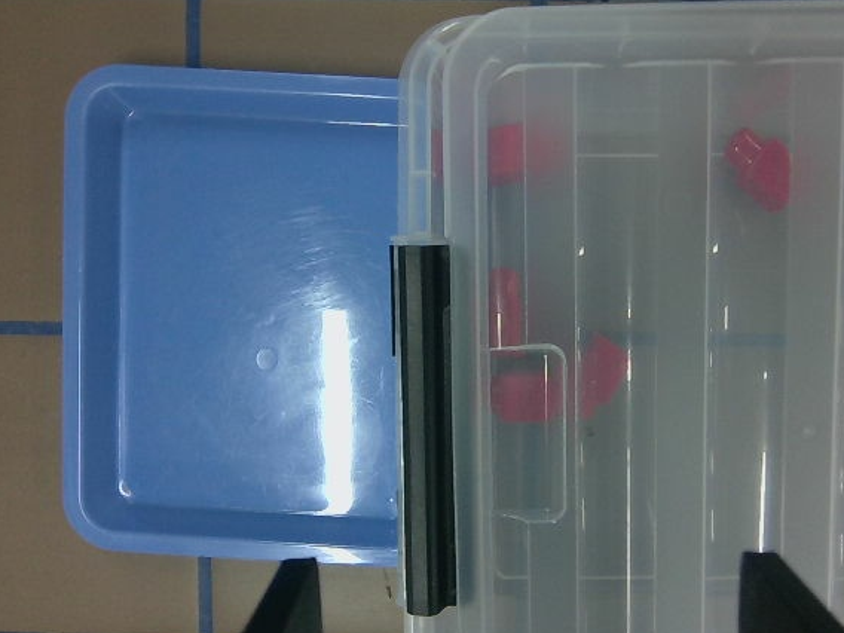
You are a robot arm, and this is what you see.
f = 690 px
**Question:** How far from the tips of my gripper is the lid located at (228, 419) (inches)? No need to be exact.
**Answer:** 15 in, roughly.

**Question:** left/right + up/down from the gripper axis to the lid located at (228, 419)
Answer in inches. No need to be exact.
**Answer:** The gripper should go 7 in to the left and 2 in down.

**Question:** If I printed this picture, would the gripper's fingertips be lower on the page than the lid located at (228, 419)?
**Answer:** Yes.

